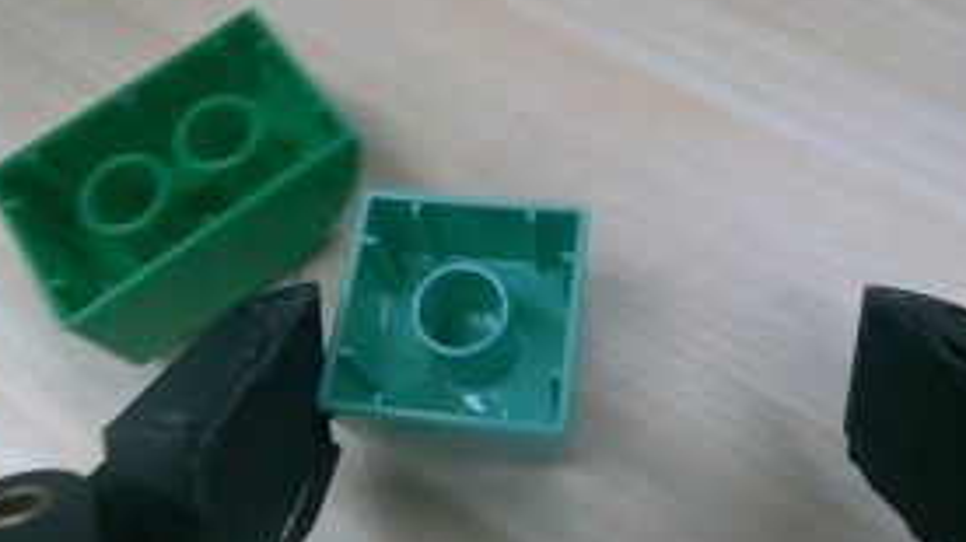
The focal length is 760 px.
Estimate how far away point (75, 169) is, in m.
0.117
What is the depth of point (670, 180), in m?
0.131
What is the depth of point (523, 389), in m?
0.093
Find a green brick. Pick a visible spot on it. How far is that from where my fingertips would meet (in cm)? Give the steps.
Where the fingertips would meet: at (580, 323), depth ≈ 11.2 cm
Green brick: at (180, 194), depth ≈ 11.2 cm
Forward = object depth − fingertip depth = 11.2 − 11.2 = 0.0 cm
Right of the fingertips ≈ -5.9 cm
Down from the fingertips ≈ -1.9 cm
Distance = √(forward² + right² + down²) = √(0.0² + (-5.9)² + (-1.9)²) = 6.2 cm
